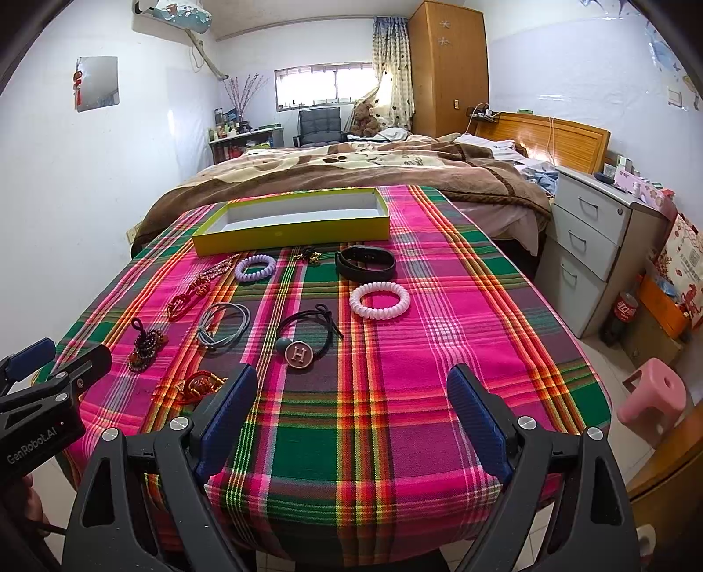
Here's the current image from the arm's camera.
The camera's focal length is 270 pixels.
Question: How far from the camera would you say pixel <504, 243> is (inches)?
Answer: Looks like 38.3 inches.

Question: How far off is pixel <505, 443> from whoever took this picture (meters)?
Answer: Looks like 0.061 meters.

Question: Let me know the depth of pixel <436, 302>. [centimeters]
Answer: Roughly 24.2 centimeters from the viewpoint.

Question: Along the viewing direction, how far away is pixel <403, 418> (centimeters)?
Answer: Roughly 15.2 centimeters.

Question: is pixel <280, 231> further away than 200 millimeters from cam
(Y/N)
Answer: Y

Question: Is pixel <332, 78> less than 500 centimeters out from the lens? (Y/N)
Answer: Y

